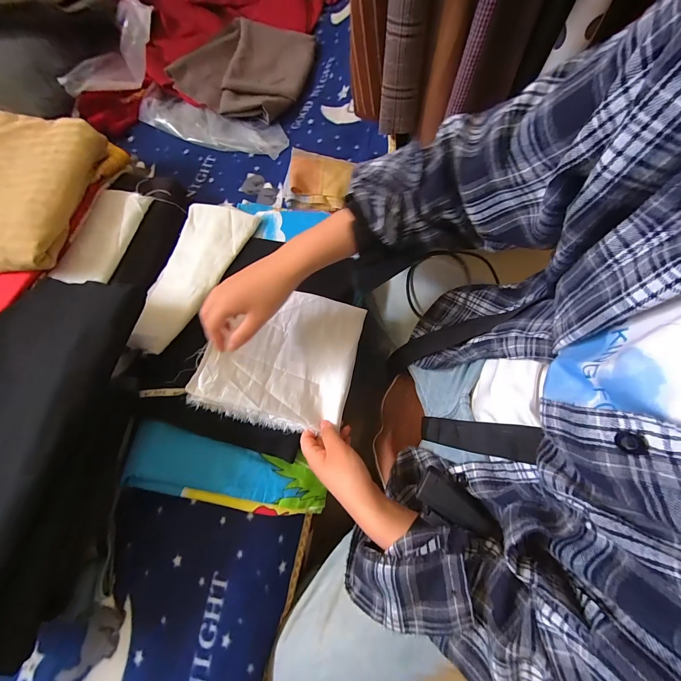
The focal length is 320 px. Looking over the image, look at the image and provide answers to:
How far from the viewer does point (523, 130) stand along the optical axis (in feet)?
0.78

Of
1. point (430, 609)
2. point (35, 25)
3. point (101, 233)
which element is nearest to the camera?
point (430, 609)

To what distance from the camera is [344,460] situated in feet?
1.15

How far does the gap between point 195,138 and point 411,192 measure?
23.49 inches

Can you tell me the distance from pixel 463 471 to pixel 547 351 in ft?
0.47

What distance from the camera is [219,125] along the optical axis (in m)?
0.67

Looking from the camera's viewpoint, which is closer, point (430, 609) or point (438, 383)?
point (430, 609)

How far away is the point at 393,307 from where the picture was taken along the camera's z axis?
0.50 metres

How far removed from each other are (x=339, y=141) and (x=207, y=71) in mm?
333

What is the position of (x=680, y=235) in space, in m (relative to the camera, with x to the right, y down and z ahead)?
(0.180, -0.056, 0.167)

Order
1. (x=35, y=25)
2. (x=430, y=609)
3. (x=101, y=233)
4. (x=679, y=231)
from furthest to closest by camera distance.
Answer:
1. (x=35, y=25)
2. (x=101, y=233)
3. (x=430, y=609)
4. (x=679, y=231)

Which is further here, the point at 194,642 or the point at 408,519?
the point at 194,642

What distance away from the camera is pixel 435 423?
1.334 ft

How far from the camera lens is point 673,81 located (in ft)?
0.49

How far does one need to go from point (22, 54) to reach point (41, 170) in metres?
0.32

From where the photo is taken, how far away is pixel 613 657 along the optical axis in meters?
0.16

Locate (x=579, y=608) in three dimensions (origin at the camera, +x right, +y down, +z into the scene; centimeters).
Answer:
(13.7, 15.4, 18.1)

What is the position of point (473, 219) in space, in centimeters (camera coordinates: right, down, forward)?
(12.3, -11.2, 29.1)

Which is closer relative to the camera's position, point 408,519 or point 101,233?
point 408,519

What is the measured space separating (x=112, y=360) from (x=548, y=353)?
453mm

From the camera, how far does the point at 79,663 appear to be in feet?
1.17

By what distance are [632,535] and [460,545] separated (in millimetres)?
135

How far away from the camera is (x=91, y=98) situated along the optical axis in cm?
63.3
